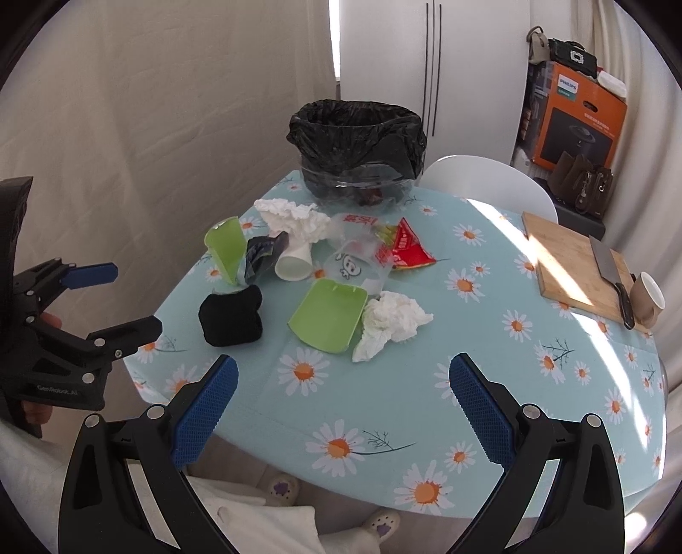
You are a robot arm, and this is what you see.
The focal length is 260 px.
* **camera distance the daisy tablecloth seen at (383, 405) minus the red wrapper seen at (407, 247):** -15 centimeters
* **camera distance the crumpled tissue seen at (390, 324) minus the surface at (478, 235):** -15 centimeters
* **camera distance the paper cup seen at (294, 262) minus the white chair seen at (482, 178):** -22 centimeters
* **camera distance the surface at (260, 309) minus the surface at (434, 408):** 10 centimeters
